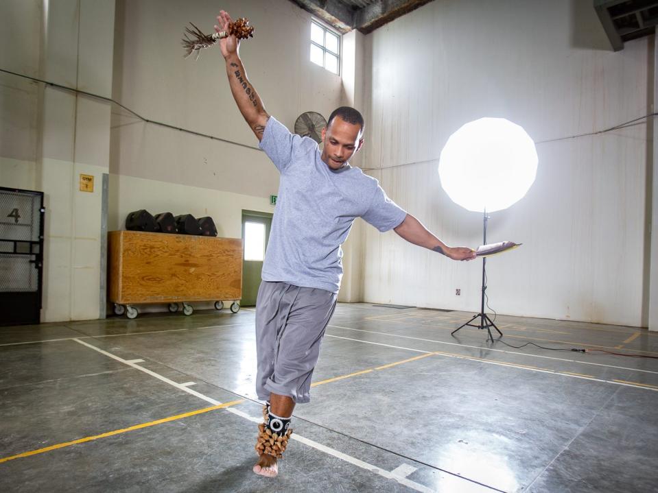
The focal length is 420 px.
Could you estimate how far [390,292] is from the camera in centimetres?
1068

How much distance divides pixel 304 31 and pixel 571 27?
596 centimetres

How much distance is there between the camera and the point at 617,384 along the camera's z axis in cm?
347

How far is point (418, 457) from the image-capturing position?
2034 millimetres

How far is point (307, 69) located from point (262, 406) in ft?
31.4

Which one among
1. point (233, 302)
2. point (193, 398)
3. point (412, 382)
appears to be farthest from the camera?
point (233, 302)

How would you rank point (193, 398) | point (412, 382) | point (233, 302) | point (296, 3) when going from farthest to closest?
point (296, 3)
point (233, 302)
point (412, 382)
point (193, 398)

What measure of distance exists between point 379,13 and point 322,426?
1128cm

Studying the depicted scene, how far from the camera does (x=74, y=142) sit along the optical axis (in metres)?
6.33

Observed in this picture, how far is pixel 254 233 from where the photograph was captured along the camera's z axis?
31.1ft

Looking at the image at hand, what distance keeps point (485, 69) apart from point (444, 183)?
4.90 metres

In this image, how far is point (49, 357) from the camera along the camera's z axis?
3863 mm

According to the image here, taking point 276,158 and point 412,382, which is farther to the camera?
point 412,382

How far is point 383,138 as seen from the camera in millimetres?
11087

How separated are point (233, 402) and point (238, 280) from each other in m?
5.46

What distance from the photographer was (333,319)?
7.32 metres

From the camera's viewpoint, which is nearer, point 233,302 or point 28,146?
point 28,146

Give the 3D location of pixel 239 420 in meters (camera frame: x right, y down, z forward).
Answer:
(-0.52, 1.01, 2.44)

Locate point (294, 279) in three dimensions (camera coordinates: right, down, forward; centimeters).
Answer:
(-15, 14, 184)

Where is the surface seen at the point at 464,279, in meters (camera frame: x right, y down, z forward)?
(2.98, 0.73, 9.24)

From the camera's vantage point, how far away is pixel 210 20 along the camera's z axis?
8.65m

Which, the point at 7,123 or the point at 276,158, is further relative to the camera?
the point at 7,123

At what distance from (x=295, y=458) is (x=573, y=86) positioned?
342 inches
